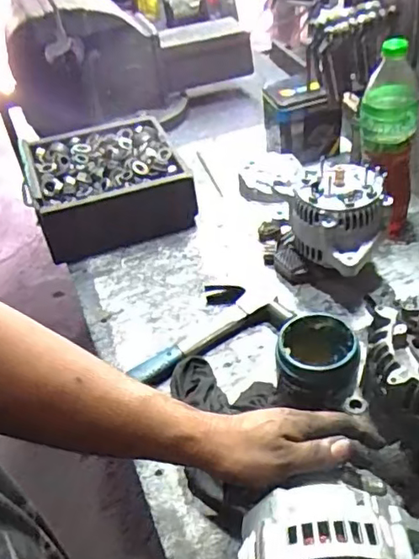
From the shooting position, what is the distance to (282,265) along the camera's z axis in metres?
0.848

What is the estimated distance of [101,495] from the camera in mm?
1530

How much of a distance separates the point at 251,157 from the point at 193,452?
0.689 metres

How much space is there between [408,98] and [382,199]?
0.159m

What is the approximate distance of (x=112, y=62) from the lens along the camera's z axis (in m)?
1.219

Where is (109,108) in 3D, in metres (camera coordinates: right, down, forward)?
(-0.213, -0.365, 1.294)

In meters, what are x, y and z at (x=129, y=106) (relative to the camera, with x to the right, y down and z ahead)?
(-0.168, -0.366, 1.285)

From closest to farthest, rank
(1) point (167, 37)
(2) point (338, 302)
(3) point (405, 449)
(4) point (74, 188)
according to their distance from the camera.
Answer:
(3) point (405, 449) → (2) point (338, 302) → (4) point (74, 188) → (1) point (167, 37)

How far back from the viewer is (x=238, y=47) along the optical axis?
4.249 feet

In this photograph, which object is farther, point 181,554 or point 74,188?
point 74,188

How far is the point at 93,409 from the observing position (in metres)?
0.470

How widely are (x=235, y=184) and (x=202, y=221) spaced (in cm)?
9.7

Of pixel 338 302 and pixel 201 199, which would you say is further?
pixel 201 199

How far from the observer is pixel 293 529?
1.361 ft

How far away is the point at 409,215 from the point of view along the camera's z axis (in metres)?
0.935

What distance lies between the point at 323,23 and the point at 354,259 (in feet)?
1.267

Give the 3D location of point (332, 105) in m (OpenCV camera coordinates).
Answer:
(0.209, -0.289, 0.988)

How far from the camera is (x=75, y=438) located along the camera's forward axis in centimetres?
48.6

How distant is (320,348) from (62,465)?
45.93 inches

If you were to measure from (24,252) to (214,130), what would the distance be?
1488mm

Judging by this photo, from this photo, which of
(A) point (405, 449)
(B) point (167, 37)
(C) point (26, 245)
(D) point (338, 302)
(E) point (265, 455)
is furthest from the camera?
(C) point (26, 245)

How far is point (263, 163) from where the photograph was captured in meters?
1.031
